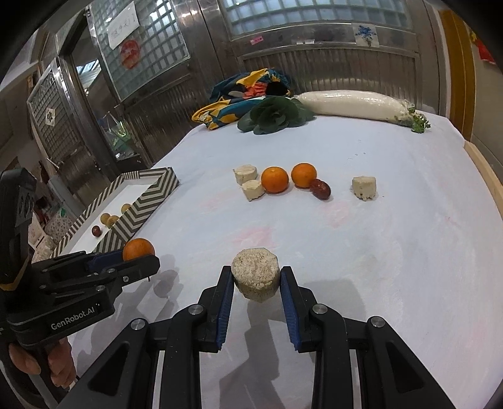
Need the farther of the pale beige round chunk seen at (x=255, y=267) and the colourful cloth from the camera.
the colourful cloth
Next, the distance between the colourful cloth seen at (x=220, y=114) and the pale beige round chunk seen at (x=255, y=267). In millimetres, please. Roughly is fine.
521 millimeters
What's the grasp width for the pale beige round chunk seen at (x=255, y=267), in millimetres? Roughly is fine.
27 millimeters
